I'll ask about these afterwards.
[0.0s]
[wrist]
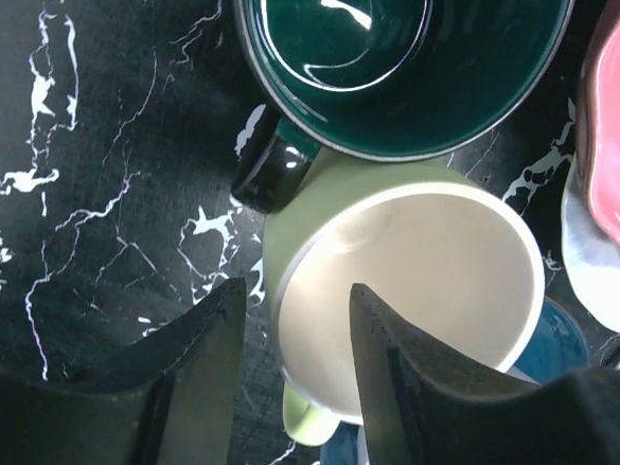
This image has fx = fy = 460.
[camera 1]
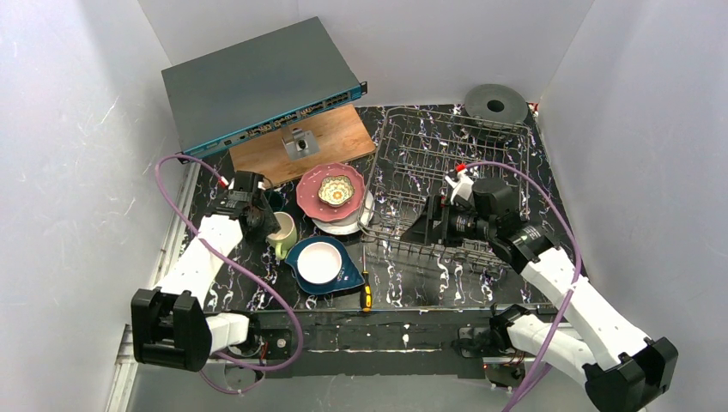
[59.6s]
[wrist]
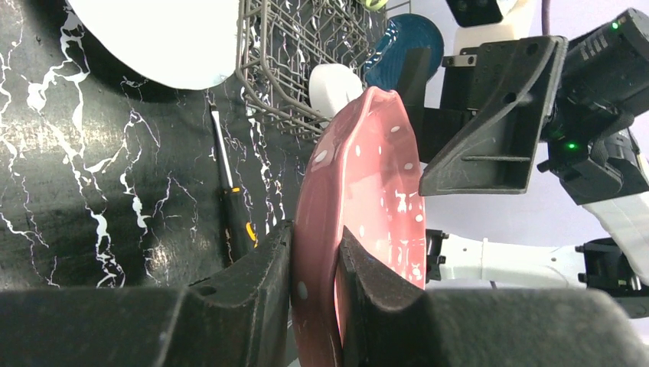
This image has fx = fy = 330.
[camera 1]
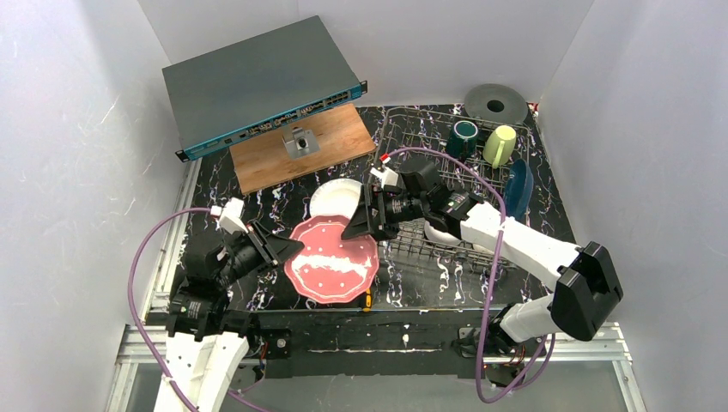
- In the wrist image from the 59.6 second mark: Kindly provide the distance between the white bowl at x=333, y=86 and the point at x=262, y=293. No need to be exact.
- about 45 cm
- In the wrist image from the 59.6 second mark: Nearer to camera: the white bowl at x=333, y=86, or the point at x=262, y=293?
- the point at x=262, y=293
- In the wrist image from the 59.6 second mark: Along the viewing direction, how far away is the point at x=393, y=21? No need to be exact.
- about 68 cm
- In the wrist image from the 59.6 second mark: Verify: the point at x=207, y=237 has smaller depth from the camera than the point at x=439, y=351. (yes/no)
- no
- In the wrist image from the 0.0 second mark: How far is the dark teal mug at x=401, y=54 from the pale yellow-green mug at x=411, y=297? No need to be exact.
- about 10 cm
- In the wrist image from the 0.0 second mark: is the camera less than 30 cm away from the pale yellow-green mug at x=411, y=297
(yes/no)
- yes
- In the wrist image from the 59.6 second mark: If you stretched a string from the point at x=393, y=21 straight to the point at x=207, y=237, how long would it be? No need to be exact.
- about 58 cm
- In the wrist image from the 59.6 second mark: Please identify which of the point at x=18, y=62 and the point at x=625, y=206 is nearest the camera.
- the point at x=18, y=62
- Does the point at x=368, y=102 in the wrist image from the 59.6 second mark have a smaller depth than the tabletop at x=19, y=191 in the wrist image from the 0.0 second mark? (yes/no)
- yes
